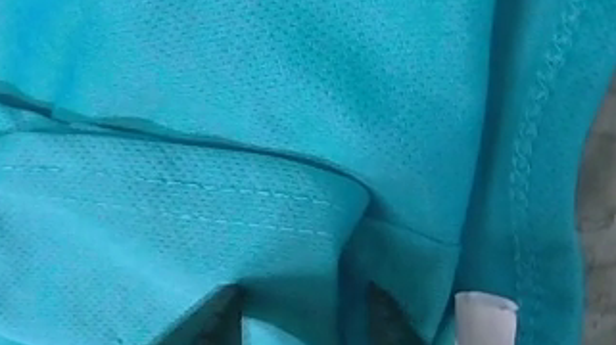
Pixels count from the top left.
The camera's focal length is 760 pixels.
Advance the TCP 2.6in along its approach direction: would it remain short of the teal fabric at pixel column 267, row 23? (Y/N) N
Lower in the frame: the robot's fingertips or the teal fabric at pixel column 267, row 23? the robot's fingertips
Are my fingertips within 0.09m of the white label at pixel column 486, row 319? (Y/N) Y
